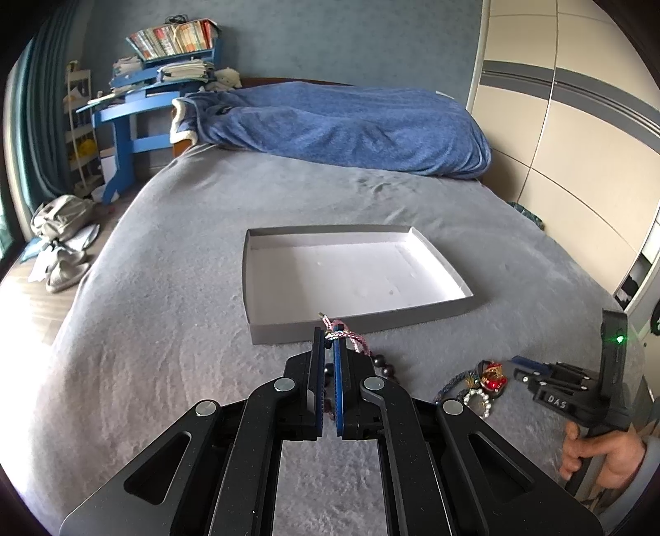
Camera-wise, point [251, 159] or point [144, 120], which is closer?
Point [251, 159]
Camera-wise, point [199, 226] or point [223, 165], which is closer?
Point [199, 226]
Camera-wise, point [175, 454] or point [467, 97], which is closer?
Point [175, 454]
Next, the distance between point [144, 120] and point [146, 396].
Roughly 1.973 m
